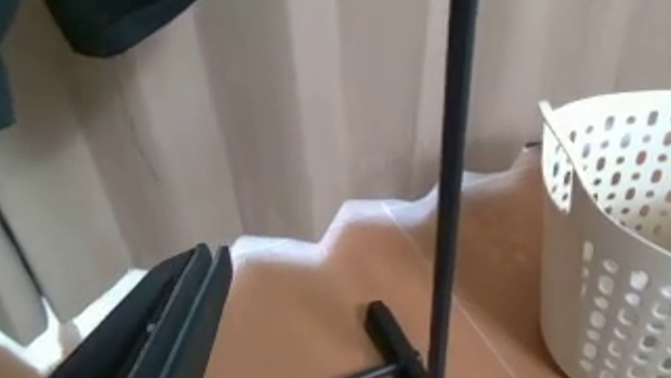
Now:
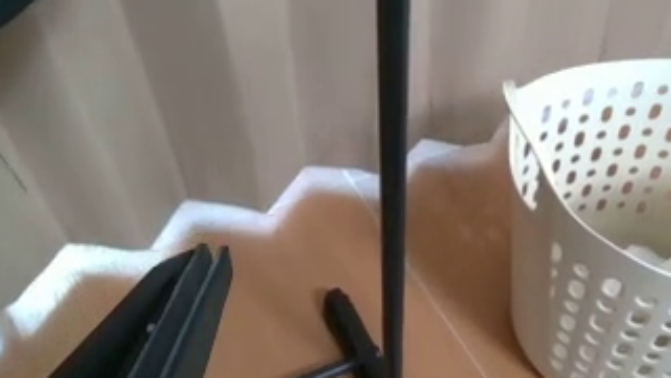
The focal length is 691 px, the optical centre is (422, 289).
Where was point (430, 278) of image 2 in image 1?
[463, 293]
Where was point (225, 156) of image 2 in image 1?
[277, 180]
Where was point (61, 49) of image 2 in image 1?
[148, 76]
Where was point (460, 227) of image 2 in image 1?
[488, 250]
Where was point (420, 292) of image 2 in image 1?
[454, 307]
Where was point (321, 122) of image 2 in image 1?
[362, 153]
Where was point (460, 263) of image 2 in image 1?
[490, 281]
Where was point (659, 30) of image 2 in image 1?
[667, 74]
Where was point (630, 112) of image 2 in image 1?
[646, 139]
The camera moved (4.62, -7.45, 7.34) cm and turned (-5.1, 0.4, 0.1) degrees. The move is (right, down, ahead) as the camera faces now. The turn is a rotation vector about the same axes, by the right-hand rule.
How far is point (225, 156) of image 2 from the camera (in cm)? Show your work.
Match in image 1: (277, 180)
Lens distortion: small
Without the rotation = (277, 180) rotated by (5.1, -0.4, -0.1) degrees = (269, 116)
Shift in x = 269 - 225 = 44 px
Pixels from centre = 269 - 422 = -153 px
Depth = (focal length * move right - pixels from centre * move ahead) / shift = (691 * 4.62 - (-153) * 7.34) / 44 = (3192.42 - (-1123.02)) / 44 = 4315.44 / 44 = 98.1 cm
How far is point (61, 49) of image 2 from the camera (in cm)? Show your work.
Match in image 1: (148, 76)
Lens distortion: small
Without the rotation = (148, 76) rotated by (5.1, -0.4, -0.1) degrees = (133, 6)
Shift in x = 133 - 61 = 72 px
Pixels from centre = 133 - 422 = -289 px
Depth = (focal length * move right - pixels from centre * move ahead) / shift = (691 * 4.62 - (-289) * 7.34) / 72 = (3192.42 - (-2121.26)) / 72 = 5313.68 / 72 = 73.8 cm
